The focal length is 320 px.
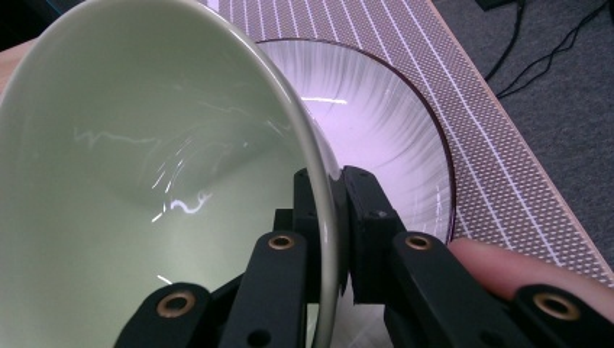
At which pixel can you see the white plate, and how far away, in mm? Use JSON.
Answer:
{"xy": [391, 138], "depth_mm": 147}

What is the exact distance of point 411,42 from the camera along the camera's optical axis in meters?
0.196

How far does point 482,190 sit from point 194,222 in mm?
145

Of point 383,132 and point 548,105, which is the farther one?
point 548,105

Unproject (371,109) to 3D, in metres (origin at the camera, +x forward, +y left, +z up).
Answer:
(0.157, -0.032, 0.032)

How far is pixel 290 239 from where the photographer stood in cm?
7.3

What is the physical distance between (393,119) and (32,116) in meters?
0.163

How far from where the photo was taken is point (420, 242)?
72mm

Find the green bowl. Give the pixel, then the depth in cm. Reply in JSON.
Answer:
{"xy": [145, 189], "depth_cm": 17.2}

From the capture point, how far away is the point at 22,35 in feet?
3.424

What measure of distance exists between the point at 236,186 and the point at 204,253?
0.039 metres

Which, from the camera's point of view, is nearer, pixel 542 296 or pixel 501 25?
pixel 542 296

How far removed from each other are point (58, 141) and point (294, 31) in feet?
0.540

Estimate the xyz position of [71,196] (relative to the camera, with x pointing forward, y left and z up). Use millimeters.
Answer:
(162, 122, -12)

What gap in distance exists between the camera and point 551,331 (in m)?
0.051

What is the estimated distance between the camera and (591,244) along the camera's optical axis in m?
0.120

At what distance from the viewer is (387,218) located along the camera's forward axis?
0.245 feet

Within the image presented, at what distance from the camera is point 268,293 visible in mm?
57

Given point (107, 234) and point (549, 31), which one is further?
point (549, 31)
